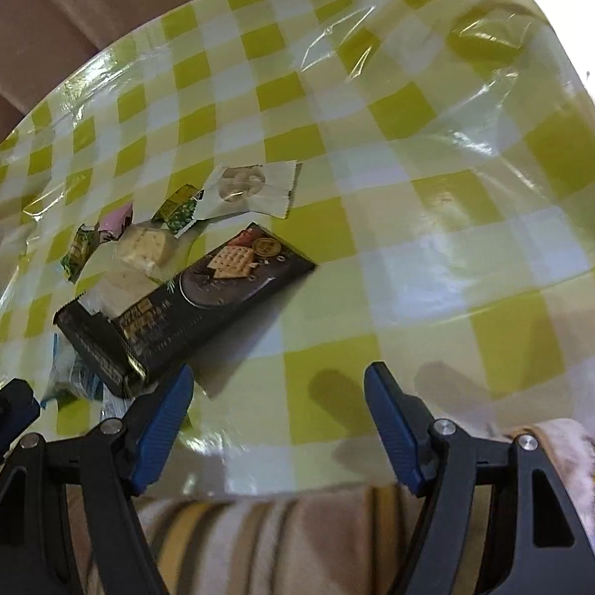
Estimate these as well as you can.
Input: How long is the white wrapper at (x=250, y=187) please? I need it in cm. No need to be exact. Leave out the unit.
Output: 8
Input: What's the range from the camera to the tabletop at (x=449, y=217)? I need it in cm. No need to be exact. Leave out the unit.
Output: 19
